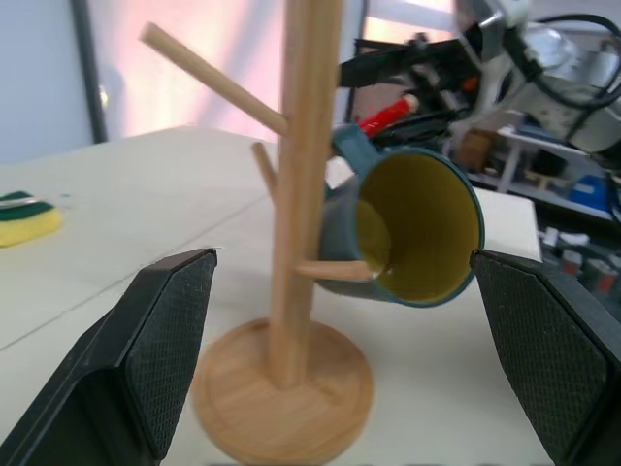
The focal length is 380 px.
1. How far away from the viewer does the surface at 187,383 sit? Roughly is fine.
The surface at 187,383 sits about 8 centimetres away.
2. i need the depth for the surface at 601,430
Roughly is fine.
Around 6 centimetres.
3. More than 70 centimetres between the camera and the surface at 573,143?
no
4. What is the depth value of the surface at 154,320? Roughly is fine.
Close to 7 centimetres.
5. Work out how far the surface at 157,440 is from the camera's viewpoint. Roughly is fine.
Close to 7 centimetres.
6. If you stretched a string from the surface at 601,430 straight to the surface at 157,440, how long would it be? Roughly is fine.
I get 7 centimetres.
